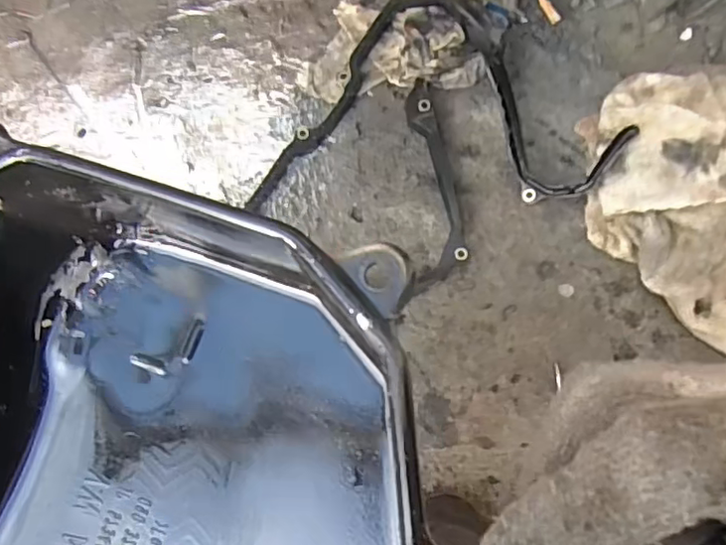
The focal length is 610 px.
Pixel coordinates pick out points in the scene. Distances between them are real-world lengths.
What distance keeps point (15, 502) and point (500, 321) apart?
0.428 m

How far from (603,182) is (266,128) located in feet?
0.993

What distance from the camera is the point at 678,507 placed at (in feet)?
0.436

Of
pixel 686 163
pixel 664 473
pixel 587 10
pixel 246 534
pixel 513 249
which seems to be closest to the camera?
pixel 664 473

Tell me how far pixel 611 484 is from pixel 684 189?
425mm

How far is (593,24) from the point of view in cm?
62.2

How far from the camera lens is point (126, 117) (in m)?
0.576

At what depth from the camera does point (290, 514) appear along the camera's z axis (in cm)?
20.8

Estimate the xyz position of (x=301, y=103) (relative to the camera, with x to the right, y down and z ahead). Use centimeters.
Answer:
(-6.0, -15.9, 58.3)

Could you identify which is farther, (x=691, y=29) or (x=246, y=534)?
(x=691, y=29)

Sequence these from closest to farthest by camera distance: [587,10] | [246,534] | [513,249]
[246,534] → [513,249] → [587,10]

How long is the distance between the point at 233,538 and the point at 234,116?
1.486 ft

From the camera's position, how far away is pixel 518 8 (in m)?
0.625

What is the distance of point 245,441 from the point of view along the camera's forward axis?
0.214 meters

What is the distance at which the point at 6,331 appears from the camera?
21.0 cm

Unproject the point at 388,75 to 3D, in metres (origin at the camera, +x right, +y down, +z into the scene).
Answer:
(0.022, -0.183, 0.583)

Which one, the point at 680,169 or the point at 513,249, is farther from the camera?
the point at 513,249

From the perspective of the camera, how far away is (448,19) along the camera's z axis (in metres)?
0.589

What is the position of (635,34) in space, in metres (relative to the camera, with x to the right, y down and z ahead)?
(0.262, -0.230, 0.623)

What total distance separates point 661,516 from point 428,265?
1.396ft

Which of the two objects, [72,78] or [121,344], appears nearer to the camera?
[121,344]

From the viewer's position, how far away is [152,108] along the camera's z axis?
0.580m

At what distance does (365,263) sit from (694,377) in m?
0.093
